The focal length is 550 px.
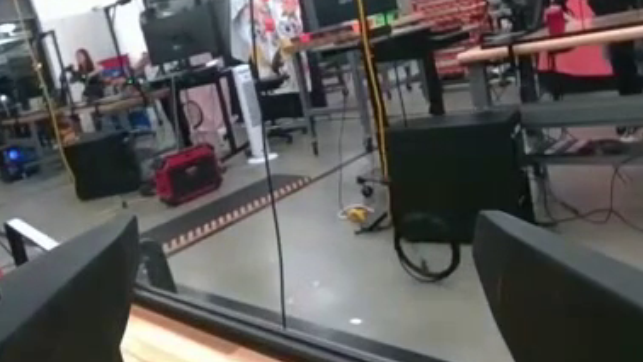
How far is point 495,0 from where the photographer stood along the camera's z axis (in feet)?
8.305

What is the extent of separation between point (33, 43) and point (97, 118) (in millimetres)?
948

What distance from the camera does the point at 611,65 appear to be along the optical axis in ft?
8.319

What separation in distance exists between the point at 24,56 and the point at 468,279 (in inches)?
175.50

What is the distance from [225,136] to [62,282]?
4849 millimetres

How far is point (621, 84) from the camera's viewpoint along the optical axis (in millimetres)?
2518

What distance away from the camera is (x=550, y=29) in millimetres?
2341

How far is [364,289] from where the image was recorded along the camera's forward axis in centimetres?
227.8

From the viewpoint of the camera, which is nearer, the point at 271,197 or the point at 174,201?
the point at 271,197

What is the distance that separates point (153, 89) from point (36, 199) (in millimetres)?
1357

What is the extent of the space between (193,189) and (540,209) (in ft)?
7.998

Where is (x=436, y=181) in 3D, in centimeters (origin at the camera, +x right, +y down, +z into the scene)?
(47.5, -0.4, 240.0)

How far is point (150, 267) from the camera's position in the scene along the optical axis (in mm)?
746

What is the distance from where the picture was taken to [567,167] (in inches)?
124.90

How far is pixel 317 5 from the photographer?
9.305 ft

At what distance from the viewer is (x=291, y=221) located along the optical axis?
10.491ft

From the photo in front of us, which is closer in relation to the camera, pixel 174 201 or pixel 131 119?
pixel 174 201

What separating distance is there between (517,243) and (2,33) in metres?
5.627

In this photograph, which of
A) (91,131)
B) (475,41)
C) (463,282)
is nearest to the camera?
(463,282)

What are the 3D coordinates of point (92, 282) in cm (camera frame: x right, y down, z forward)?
(-3.5, 1.6, 8.2)

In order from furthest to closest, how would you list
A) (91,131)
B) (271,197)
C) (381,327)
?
(91,131)
(271,197)
(381,327)

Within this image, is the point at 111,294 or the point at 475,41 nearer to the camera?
the point at 111,294

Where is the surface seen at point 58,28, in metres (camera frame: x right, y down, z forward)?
(-2.454, -1.424, 4.825)
